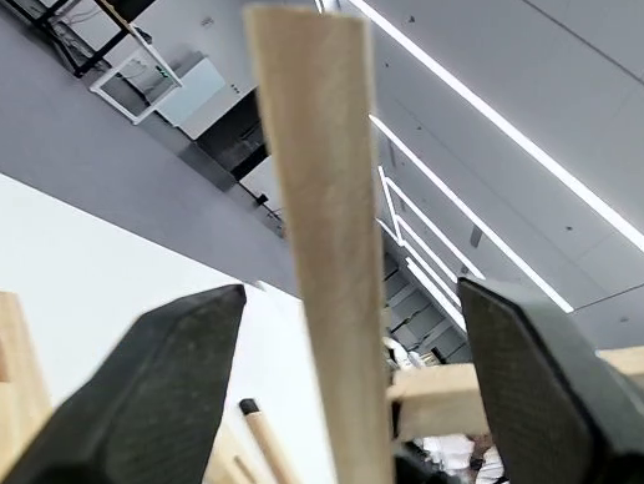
1. Find the distance between pixel x=353, y=367 and the camera. (in centimetres)
11.2 centimetres
2. How far is pixel x=353, y=367 from pixel x=521, y=321 in centimetres?
5.8 centimetres
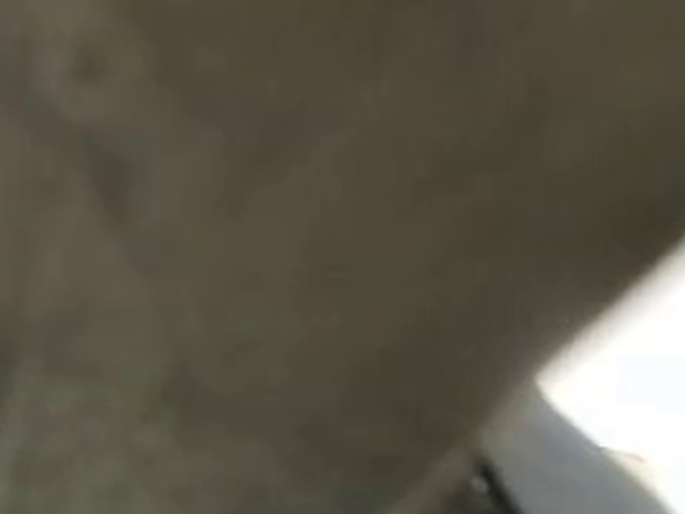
3. Find the distance between pixel x=267, y=96 and the camera. (in centimetres)
4.4 centimetres
4. How far is pixel x=650, y=174 from pixel x=520, y=122 in centimetres?
0.9 centimetres
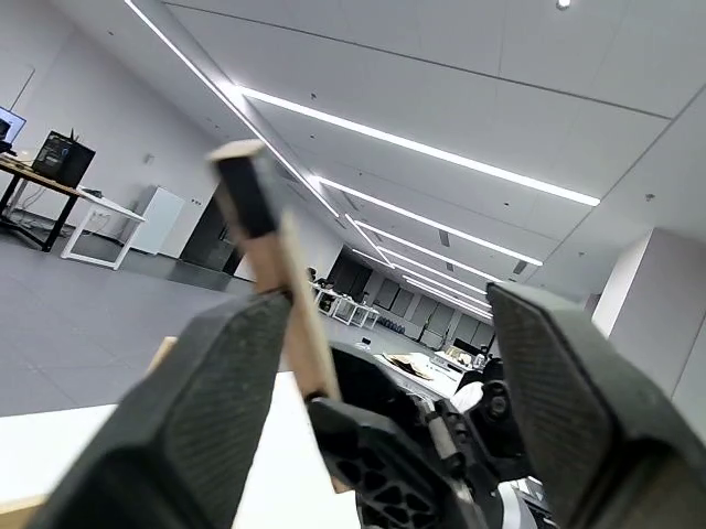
5. Find the distance between pixel x=623, y=19 and the camera. (in centimetres)
145.2 centimetres
6. How far is pixel x=557, y=317 from pixel x=623, y=19 in centimetres?
213.1 centimetres
